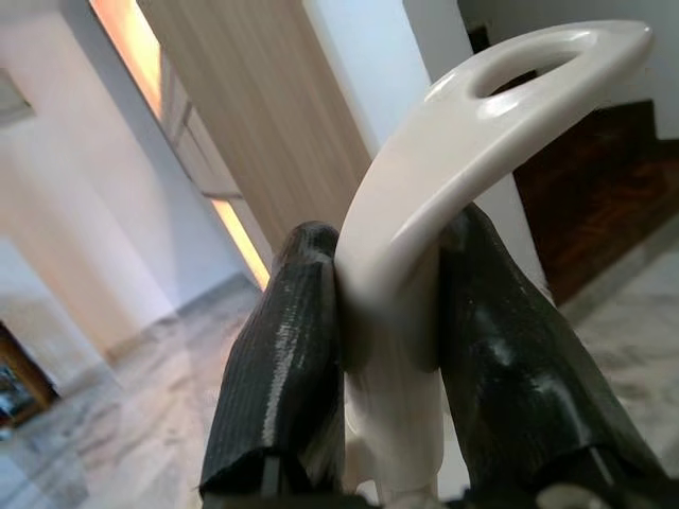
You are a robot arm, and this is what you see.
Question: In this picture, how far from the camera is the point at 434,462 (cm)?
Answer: 10.5cm

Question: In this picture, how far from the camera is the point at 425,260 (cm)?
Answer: 6.4cm

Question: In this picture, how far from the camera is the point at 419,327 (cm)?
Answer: 7.1cm

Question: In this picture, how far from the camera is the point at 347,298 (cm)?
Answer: 7.3cm

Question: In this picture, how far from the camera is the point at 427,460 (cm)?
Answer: 10.0cm

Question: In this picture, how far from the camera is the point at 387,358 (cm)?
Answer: 7.6cm

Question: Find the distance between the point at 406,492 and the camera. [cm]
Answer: 10.1cm

